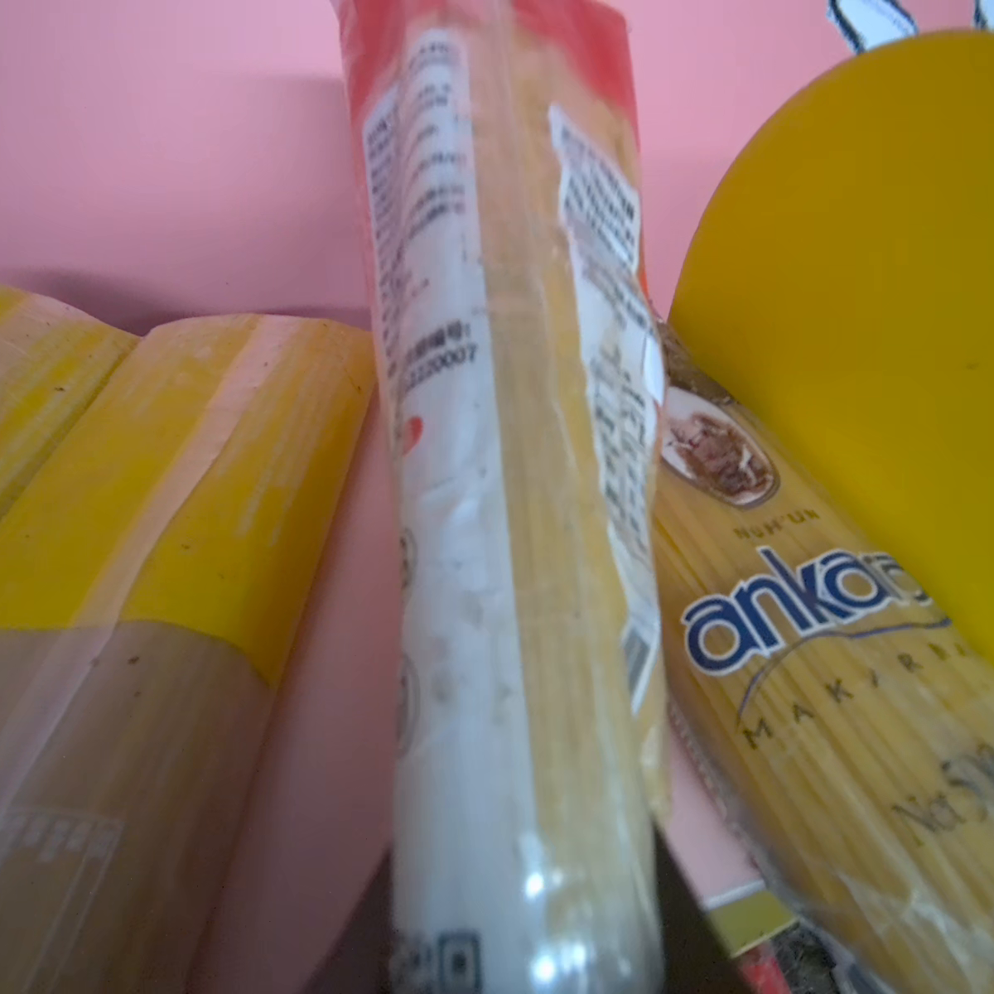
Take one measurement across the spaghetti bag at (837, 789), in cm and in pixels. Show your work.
Real size: about 6.8 cm
Opposite edges: (760, 863), (978, 657)
Apparent size = sqrt((978 - 760)^2 + (863 - 657)^2) = 300 px
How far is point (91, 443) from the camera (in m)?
0.156
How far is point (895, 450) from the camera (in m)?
0.159
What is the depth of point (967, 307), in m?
0.136
